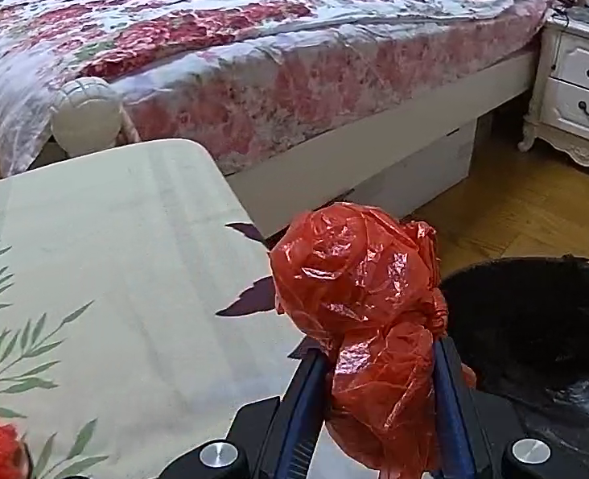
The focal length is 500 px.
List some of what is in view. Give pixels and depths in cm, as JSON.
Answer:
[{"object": "crumpled red plastic bag", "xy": [372, 342], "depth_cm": 10.8}, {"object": "worktop", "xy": [113, 244], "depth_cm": 28.9}]

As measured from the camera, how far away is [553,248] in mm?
1264

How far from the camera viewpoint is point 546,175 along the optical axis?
5.240 ft

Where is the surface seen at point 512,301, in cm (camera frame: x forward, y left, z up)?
(37.6, -17.8, -5.2)

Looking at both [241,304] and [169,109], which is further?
[169,109]

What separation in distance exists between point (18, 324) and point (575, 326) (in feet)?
1.351

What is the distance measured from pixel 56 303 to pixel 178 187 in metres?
0.129

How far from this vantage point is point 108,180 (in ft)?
1.154

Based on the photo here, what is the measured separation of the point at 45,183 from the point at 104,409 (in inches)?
8.96

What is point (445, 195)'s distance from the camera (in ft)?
4.890

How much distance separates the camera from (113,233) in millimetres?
297

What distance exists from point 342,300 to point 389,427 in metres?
0.031

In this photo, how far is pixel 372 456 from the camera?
0.111m

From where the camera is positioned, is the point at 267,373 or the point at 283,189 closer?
the point at 267,373

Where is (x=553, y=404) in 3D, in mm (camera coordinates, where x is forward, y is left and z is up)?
(366, -218, -144)

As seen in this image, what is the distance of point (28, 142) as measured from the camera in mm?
575

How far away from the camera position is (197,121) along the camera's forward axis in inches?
27.50

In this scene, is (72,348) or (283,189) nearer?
(72,348)
